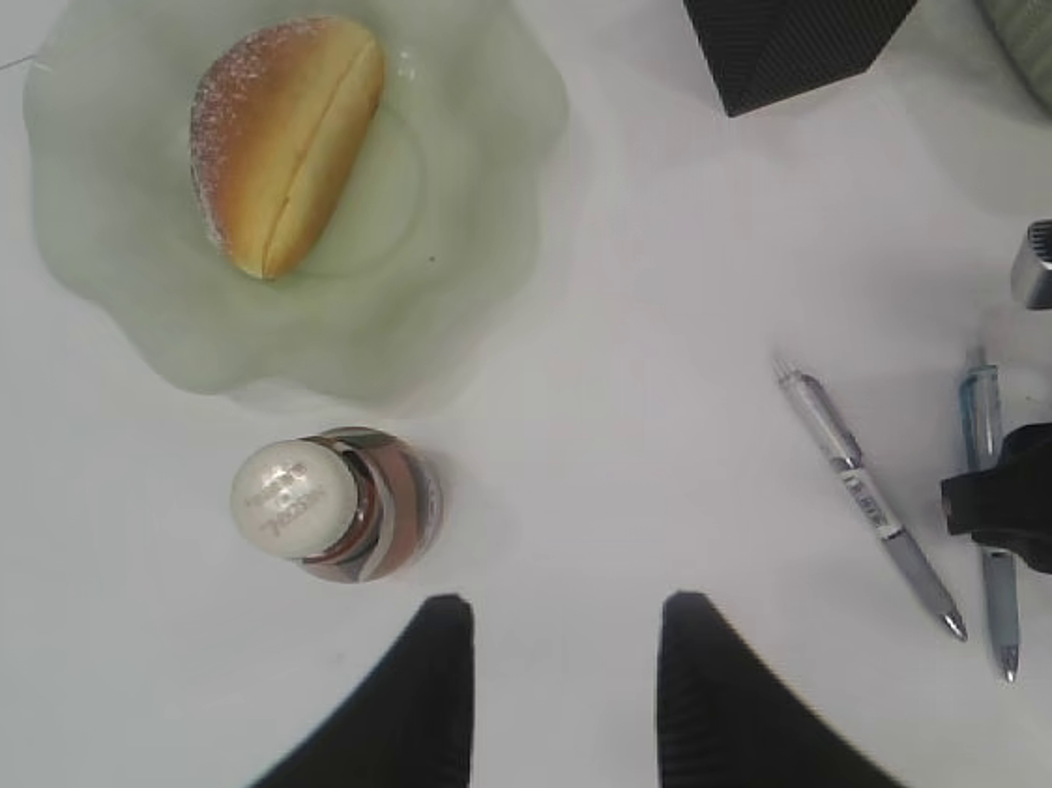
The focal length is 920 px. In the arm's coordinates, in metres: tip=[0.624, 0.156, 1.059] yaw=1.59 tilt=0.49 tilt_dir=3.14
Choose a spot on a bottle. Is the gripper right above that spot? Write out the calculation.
Bottle: pixel (345, 500)
Where the gripper would land: (544, 566)
Error right in the image ~ -0.057 m
Error up in the image ~ 0.024 m
Image right, in the arm's axes = (cos(yaw), sin(yaw)) = (cos(1.59), sin(1.59)) = (-0.019, 1.000)
Image up, in the arm's axes = (-sin(yaw), cos(yaw)) = (-1.000, -0.019)
Move = error right * image right + error up * image up = -0.057 * (-0.019, 1.000) + 0.024 * (-1.000, -0.019) = (-0.023, -0.057) m
Goal = tip + move = (0.624, 0.156) + (-0.023, -0.057) = (0.601, 0.099) m
Distance to move = sqrt((-0.023)**2 + (-0.057)**2) = 0.061 m
Lined up (within 0.02 m)? 0.061 >= 0.02, so no
